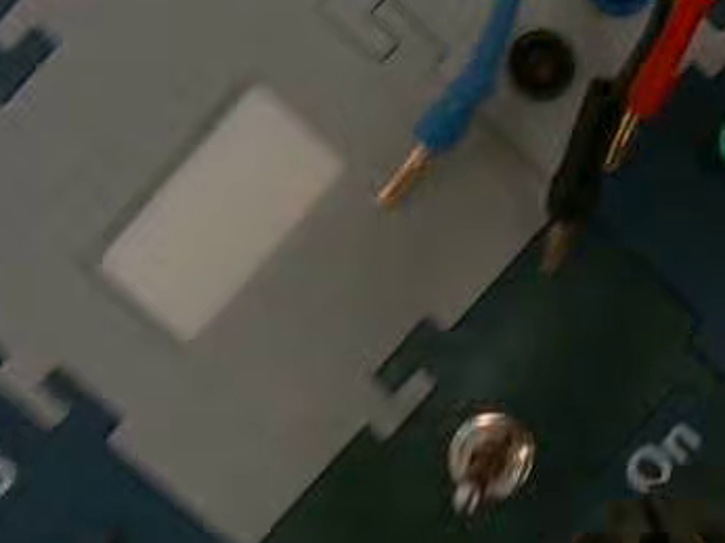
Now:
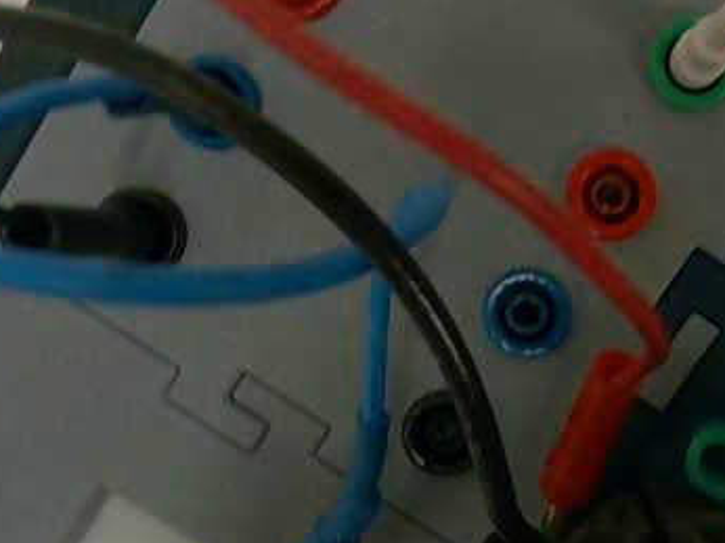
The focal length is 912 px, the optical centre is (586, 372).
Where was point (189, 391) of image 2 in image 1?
[339, 6]
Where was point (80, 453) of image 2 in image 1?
[238, 43]
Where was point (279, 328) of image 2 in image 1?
out of view
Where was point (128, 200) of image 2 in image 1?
out of view
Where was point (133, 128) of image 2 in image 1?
out of view
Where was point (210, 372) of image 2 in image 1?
out of view
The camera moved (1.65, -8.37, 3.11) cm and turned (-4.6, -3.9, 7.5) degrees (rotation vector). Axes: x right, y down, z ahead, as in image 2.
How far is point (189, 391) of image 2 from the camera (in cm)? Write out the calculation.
In image 1: (339, 6)
Lens distortion: small
Corrected for the turn = (339, 6) rotated by (4.6, 3.9, -7.5) degrees = (346, -42)
Disparity in y = -42 - 391 = -433 px
Pixels from centre = -42 - 372 = -414 px
Depth = (focal length · move down - pixels from centre · move ahead) / disparity = (912 · (-8.37) - (-414) · 3.11) / (-433) = (-7633.44 - (-1287.54)) / (-433) = -6345.9 / (-433) = 14.7 cm
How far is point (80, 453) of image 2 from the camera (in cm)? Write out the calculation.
In image 1: (238, 43)
Lens distortion: small
Corrected for the turn = (238, 43) rotated by (4.6, 3.9, -7.5) degrees = (253, 13)
Disparity in y = 13 - 453 = -440 px
Pixels from centre = 13 - 372 = -359 px
Depth = (focal length · move down - pixels from centre · move ahead) / disparity = (912 · (-8.37) - (-359) · 3.11) / (-440) = (-7633.44 - (-1116.49)) / (-440) = -6516.95 / (-440) = 14.8 cm
